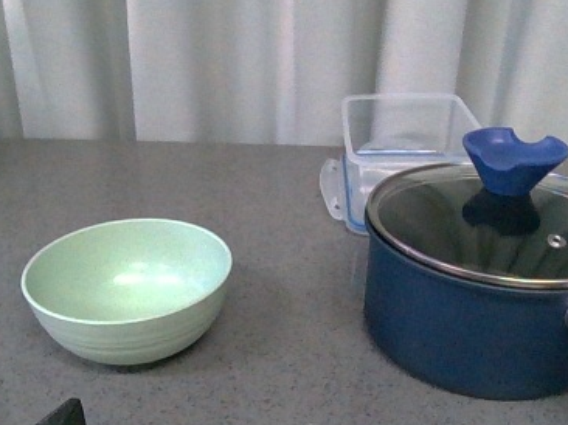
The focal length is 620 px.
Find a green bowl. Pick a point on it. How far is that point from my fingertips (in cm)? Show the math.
Where the fingertips would meet: at (325, 415), depth ≈ 10.0 cm
Green bowl: at (123, 292), depth ≈ 45.8 cm
Ahead = object depth - fingertip depth = 45.8 - 10.0 = 35.8 cm
Right of the fingertips ≈ -12.2 cm
Down from the fingertips ≈ -1.1 cm
Total distance = sqrt(ahead^2 + right^2 + down^2) = sqrt(35.8^2 + (-12.2)^2 + (-1.1)^2) = 37.8 cm
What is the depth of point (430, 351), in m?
0.374
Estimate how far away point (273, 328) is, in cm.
44.1
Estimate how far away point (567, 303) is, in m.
0.330
